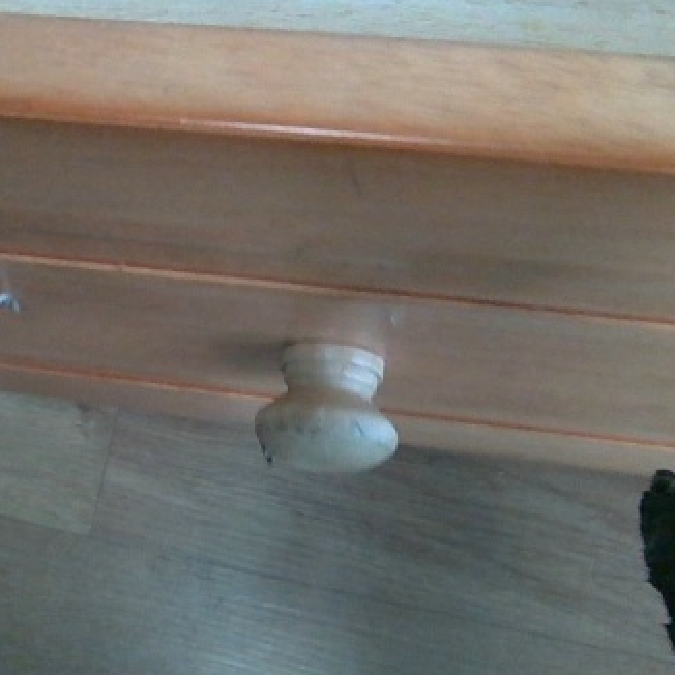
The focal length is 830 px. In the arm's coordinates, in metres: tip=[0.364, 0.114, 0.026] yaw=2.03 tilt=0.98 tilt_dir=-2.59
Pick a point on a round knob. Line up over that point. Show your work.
Round knob: at (328, 411)
Where the gripper would land: (319, 654)
Error right in the image ≈ 0.006 m
Error up in the image ≈ 0.021 m
Image right, in the arm's axes = (cos(yaw), sin(yaw)) = (cos(2.03), sin(2.03)) = (-0.443, 0.896)
Image up, in the arm's axes = (-sin(yaw), cos(yaw)) = (-0.896, -0.443)
Move = error right × image right + error up × image up = 0.006 × (-0.443, 0.896) + 0.021 × (-0.896, -0.443) = (-0.021, -0.004) m
Goal = tip + move = (0.364, 0.114) + (-0.021, -0.004) = (0.343, 0.110) m
Distance to move = √((-0.021)² + (-0.004)²) = 0.021 m
Lined up to begin with (within 0.02 m)? 0.021 ≥ 0.02, so no
